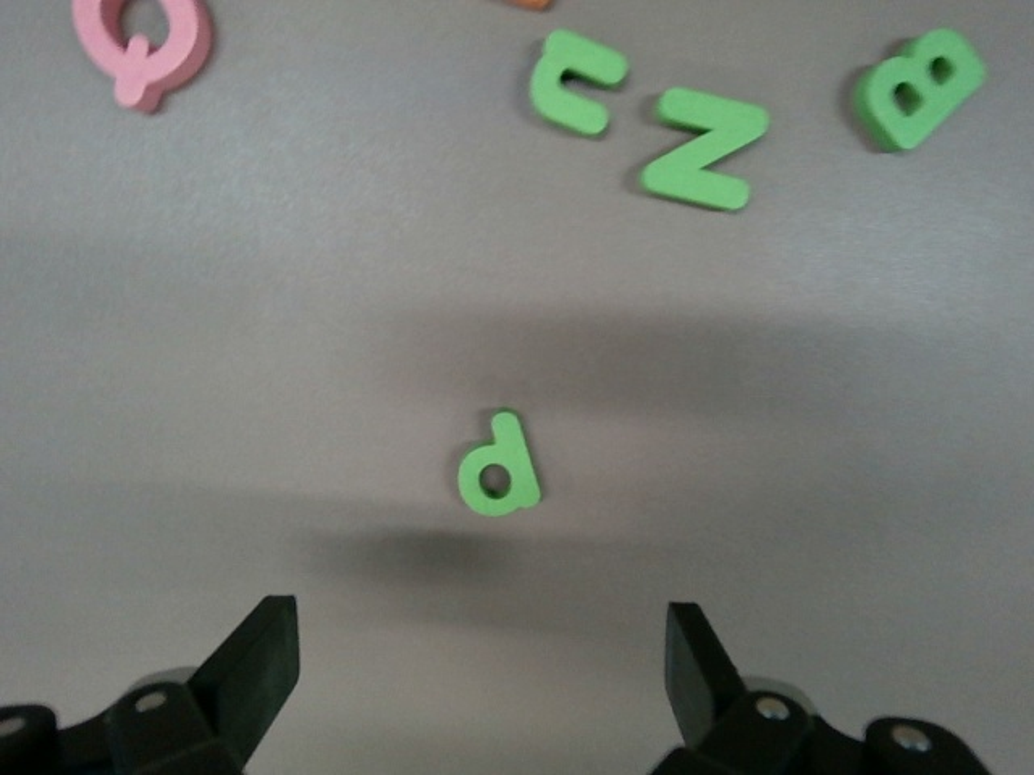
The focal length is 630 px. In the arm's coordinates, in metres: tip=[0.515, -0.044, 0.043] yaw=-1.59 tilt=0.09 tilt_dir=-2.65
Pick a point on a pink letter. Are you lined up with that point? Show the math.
Pink letter: at (146, 73)
Where the gripper would land: (485, 556)
Gap right in the image ≈ -0.089 m
Gap up in the image ≈ 0.148 m
Image right, in the arm's axes = (cos(yaw), sin(yaw)) = (cos(-1.59), sin(-1.59)) = (-0.019, -1.000)
Image up, in the arm's axes = (-sin(yaw), cos(yaw)) = (1.000, -0.019)
Move = gap right × image right + gap up × image up = -0.089 × (-0.019, -1.000) + 0.148 × (1.000, -0.019) = (0.150, 0.086) m
Goal = tip + move = (0.515, -0.044) + (0.150, 0.086) = (0.665, 0.042) m
Length of the move = √(0.150² + 0.086²) = 0.173 m
Lined up (within 0.02 m)? 0.173 ≥ 0.02, so no
